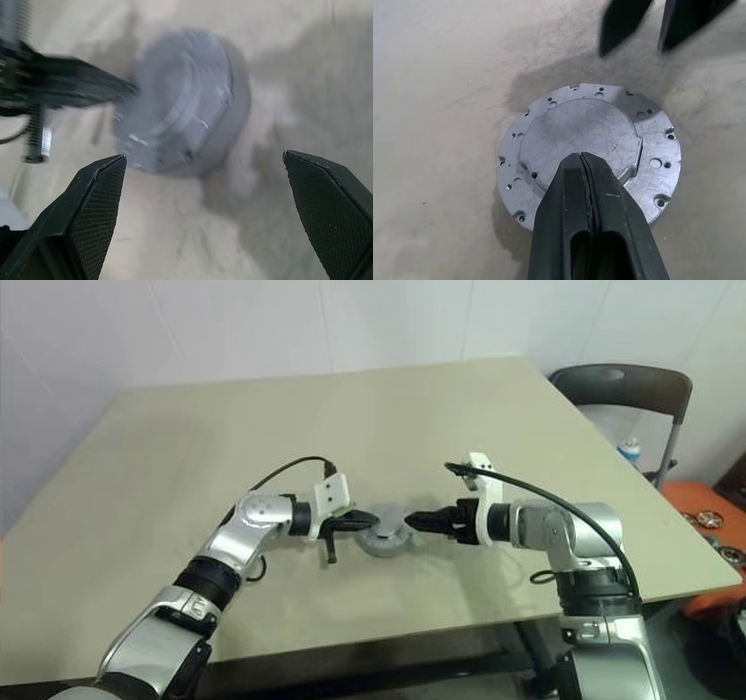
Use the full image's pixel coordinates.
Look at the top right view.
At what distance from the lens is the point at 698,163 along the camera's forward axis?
12.7 cm

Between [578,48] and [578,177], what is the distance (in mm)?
163

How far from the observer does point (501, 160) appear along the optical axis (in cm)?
13.1

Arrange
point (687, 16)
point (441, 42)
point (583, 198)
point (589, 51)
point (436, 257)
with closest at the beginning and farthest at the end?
point (583, 198), point (687, 16), point (436, 257), point (589, 51), point (441, 42)

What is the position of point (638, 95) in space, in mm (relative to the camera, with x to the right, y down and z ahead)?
(46, -27, 134)

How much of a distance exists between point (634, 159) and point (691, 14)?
6.7 centimetres

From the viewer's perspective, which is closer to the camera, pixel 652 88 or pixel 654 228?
pixel 654 228

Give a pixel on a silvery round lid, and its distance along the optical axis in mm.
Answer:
[589,131], 122 mm

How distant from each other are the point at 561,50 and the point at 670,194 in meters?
0.16

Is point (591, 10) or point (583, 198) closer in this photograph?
point (583, 198)

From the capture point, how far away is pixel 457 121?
187 millimetres

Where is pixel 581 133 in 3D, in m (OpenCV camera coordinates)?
(0.012, -0.004, 0.123)

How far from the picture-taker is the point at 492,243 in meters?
0.13

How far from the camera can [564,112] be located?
0.13m

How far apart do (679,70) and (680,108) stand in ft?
0.11

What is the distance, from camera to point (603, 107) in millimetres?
130

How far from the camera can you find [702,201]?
0.12m

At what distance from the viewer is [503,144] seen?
13.6cm
